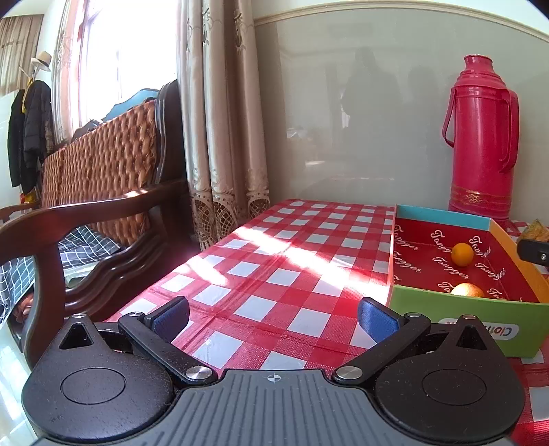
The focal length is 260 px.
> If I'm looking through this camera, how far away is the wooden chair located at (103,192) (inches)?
Roughly 31.3 in.
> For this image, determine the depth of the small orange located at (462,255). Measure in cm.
Close to 26.7 cm.
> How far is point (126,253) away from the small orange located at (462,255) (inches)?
Just about 28.6 in.
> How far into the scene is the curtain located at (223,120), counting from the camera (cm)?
Roughly 56.6 cm from the viewpoint.
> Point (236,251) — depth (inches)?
Around 14.7 in.
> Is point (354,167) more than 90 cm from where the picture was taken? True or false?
false
